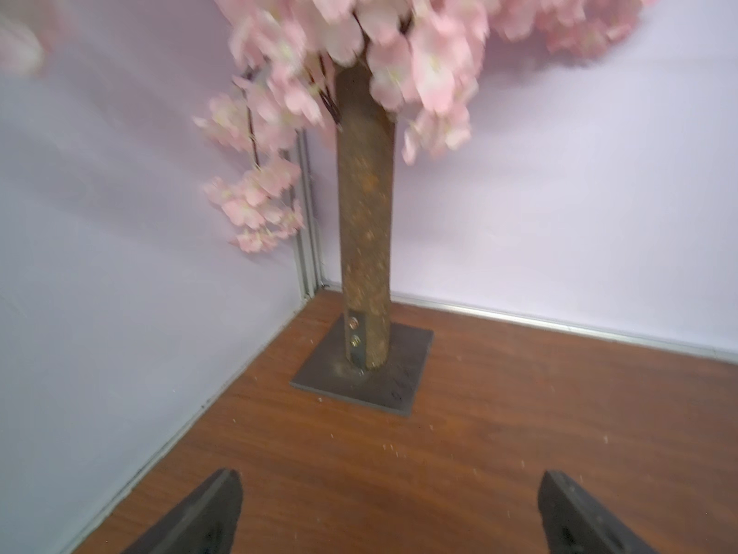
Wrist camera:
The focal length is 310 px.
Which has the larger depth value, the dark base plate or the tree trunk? The dark base plate.
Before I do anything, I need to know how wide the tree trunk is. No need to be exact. 48mm.
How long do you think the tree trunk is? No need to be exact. 272mm.
